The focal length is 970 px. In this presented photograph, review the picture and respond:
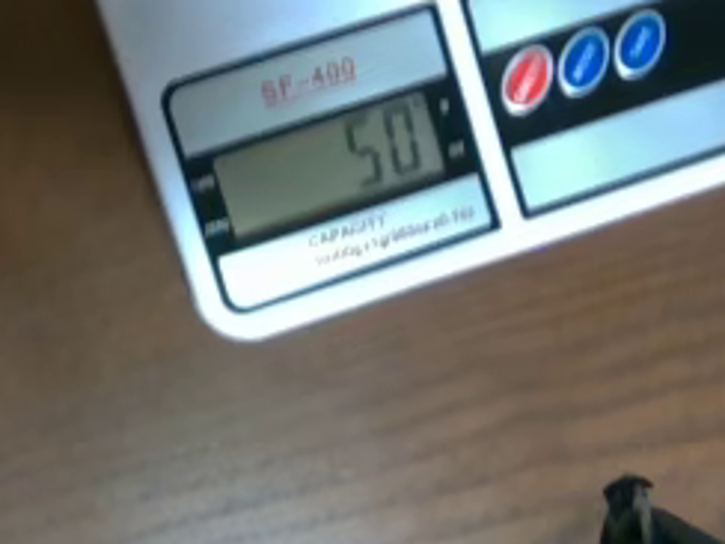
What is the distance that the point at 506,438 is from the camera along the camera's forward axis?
0.825ft

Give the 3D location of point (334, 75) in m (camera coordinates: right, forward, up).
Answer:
(-0.007, 0.222, 0.045)

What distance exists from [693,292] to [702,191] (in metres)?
0.026

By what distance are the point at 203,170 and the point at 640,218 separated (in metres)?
0.114

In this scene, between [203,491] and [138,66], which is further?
[203,491]

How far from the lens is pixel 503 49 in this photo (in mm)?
232

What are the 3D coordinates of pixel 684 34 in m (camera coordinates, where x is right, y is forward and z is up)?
(0.074, 0.243, 0.056)

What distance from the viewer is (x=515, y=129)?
9.23 inches

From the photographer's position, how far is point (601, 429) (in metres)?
0.257

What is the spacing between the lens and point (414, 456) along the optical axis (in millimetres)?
246

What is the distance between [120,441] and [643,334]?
13.3 centimetres

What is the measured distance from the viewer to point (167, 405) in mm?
232

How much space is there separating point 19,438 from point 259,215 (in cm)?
7.9

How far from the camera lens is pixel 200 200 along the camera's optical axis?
216 mm

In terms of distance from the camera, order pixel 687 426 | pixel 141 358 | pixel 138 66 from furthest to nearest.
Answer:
pixel 687 426 → pixel 141 358 → pixel 138 66

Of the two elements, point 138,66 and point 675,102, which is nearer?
point 138,66

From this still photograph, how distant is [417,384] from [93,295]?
0.270 feet

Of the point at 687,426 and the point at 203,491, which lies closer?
the point at 203,491

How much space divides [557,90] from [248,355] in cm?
9.6

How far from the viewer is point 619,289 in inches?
10.20

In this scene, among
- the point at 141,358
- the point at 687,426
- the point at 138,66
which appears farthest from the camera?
the point at 687,426

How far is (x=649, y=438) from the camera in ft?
0.853

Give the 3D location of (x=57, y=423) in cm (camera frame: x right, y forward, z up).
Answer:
(-7.3, 22.6, -3.7)
